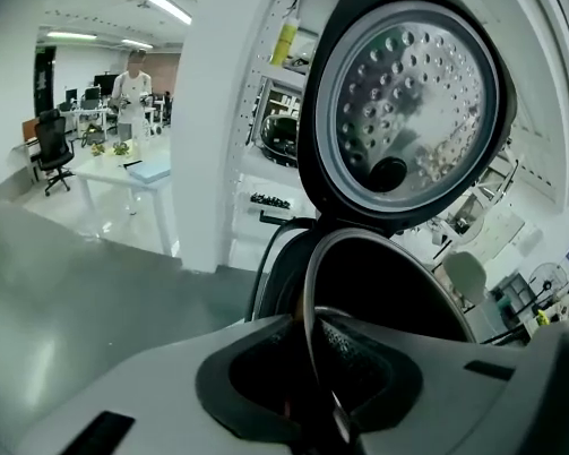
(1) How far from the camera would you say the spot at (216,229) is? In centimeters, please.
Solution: 88.9 cm
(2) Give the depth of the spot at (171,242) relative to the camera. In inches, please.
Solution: 49.4 in
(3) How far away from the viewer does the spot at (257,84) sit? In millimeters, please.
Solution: 572 mm
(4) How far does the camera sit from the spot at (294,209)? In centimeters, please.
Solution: 138.3 cm
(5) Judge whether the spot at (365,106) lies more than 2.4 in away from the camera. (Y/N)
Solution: Y
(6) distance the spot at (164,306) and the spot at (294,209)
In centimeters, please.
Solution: 112.0 cm
